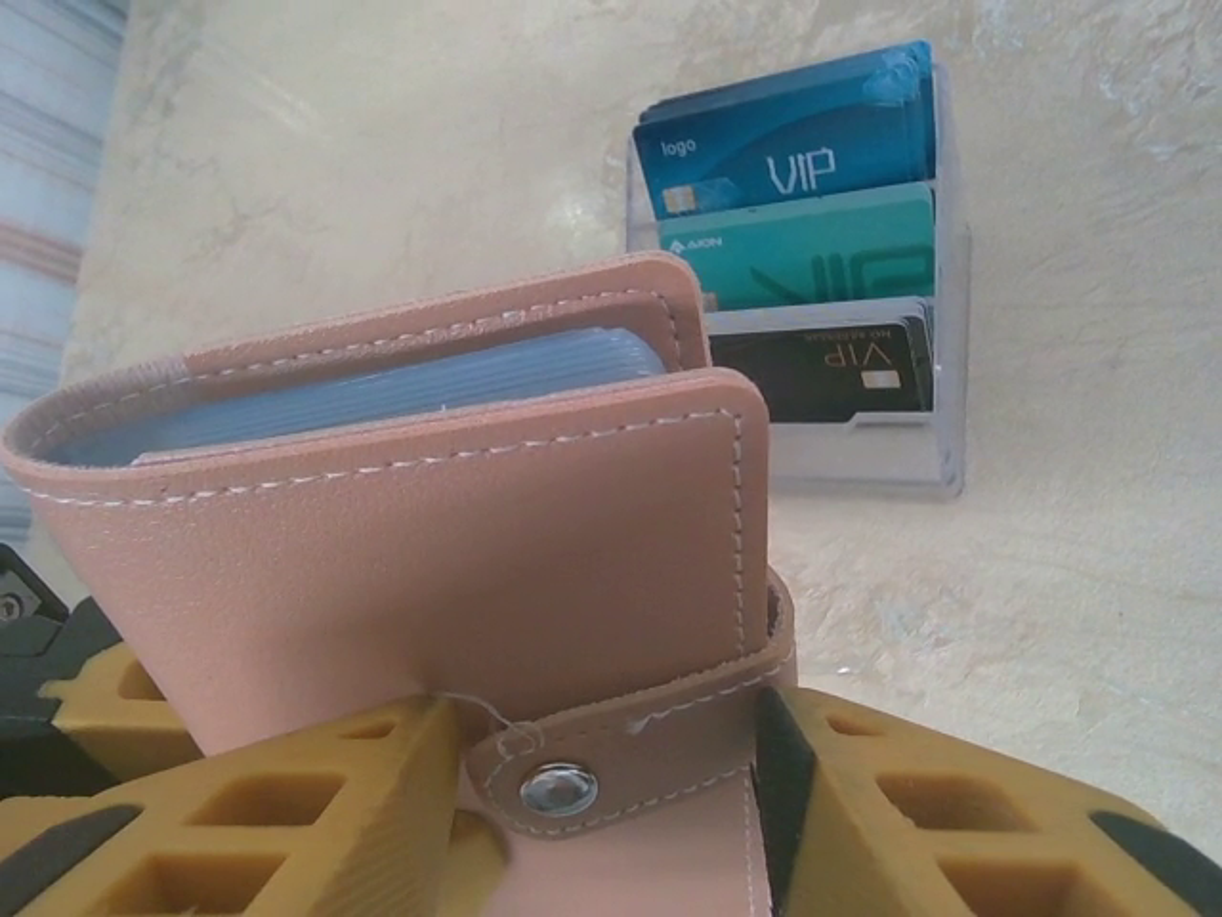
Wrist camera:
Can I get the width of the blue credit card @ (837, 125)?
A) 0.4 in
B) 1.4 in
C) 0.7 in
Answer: B
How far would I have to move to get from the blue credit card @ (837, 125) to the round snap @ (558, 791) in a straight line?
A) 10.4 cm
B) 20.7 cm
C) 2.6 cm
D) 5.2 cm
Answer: B
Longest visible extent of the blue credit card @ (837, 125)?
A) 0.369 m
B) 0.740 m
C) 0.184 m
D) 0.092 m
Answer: D
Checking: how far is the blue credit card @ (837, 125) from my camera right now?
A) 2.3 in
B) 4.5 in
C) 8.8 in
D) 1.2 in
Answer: C
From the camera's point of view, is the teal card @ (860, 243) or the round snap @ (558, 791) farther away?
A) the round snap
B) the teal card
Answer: B
